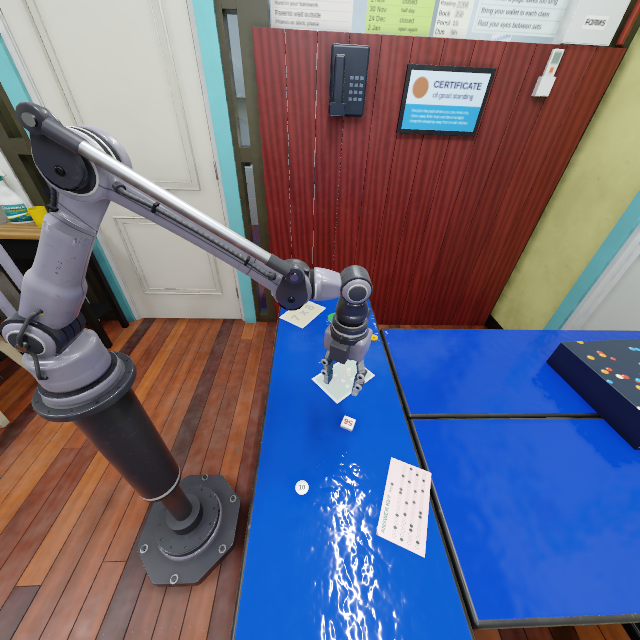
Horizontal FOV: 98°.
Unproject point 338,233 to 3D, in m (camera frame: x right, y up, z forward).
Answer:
(0.116, 0.541, 1.724)

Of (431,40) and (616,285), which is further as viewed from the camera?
(616,285)

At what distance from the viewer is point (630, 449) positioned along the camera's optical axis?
642 millimetres

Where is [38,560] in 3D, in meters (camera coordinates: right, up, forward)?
(-1.036, -0.885, 1.013)

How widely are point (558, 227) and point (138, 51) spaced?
232.8 centimetres

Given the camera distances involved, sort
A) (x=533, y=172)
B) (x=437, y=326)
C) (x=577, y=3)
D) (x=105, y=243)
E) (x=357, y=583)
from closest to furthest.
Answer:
(x=357, y=583), (x=577, y=3), (x=533, y=172), (x=105, y=243), (x=437, y=326)

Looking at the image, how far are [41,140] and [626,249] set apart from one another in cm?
195.1

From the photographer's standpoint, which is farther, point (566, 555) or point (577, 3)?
point (577, 3)

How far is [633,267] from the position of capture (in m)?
1.28

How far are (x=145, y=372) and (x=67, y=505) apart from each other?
72.8 centimetres

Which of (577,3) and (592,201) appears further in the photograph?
(592,201)

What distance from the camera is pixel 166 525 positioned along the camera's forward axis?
1.02 meters

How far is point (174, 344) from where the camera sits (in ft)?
6.33

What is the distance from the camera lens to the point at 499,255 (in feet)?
6.07

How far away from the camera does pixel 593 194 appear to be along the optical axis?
1.41m

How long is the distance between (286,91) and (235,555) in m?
2.00

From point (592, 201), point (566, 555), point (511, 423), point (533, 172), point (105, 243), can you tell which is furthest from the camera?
point (105, 243)

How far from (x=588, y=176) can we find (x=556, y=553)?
5.864 ft

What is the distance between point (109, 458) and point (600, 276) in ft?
6.86

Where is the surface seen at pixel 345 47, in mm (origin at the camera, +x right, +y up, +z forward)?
(110, 1174, 1186)

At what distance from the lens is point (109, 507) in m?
1.15

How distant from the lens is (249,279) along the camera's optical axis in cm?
191.6

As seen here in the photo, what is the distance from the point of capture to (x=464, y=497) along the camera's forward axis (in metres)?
0.55
